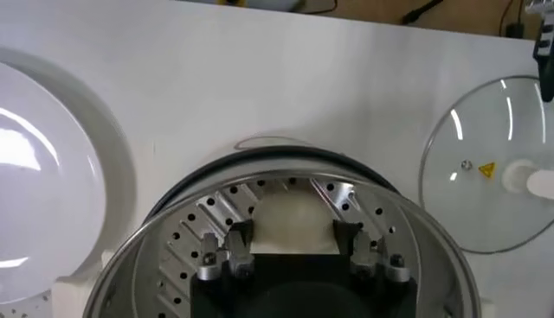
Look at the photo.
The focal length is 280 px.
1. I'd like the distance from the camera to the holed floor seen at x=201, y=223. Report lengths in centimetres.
That's 25.4 cm.
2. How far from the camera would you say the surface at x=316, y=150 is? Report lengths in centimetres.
Estimated at 23.2 cm.
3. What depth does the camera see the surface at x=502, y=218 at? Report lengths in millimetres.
I'd estimate 471 mm.
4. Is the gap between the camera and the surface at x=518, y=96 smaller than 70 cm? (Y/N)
Y
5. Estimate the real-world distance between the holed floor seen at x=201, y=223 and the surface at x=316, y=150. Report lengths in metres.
Estimated: 0.121 m.
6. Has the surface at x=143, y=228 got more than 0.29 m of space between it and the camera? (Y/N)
N
